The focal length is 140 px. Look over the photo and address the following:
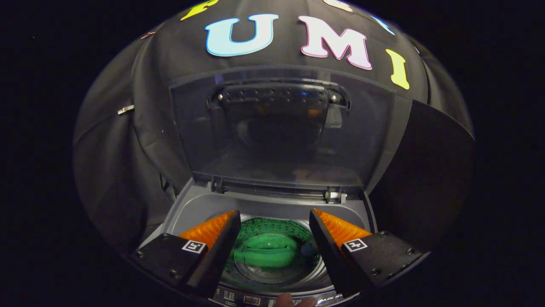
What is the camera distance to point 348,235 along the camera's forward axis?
87 millimetres

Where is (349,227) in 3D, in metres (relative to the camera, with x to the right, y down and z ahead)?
(0.066, 0.070, 0.099)

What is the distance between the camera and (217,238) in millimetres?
87

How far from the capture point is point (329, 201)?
225mm

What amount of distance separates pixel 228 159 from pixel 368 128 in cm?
24.8

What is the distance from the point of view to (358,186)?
0.777ft

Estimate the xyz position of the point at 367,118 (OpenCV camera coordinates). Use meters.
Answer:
(0.141, -0.073, 0.175)

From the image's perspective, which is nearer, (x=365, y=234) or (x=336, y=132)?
(x=365, y=234)

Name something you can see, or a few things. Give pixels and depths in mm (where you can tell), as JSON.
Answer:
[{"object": "green garment", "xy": [266, 251]}, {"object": "washing machine drum", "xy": [272, 277]}, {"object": "drum wall", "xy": [294, 228]}, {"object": "washing machine lid", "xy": [281, 128]}, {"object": "tub surround", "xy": [204, 204], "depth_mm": 234}]

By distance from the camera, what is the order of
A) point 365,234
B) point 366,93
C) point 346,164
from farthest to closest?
1. point 346,164
2. point 366,93
3. point 365,234

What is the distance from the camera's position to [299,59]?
397 millimetres

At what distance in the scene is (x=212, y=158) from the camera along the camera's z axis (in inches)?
9.83

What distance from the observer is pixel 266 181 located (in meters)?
0.258

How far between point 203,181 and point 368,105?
354 millimetres

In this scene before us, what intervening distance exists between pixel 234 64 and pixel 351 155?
1.761ft

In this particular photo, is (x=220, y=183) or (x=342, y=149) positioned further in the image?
(x=220, y=183)

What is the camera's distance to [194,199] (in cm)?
22.5

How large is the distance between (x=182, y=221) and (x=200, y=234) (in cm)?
15.4
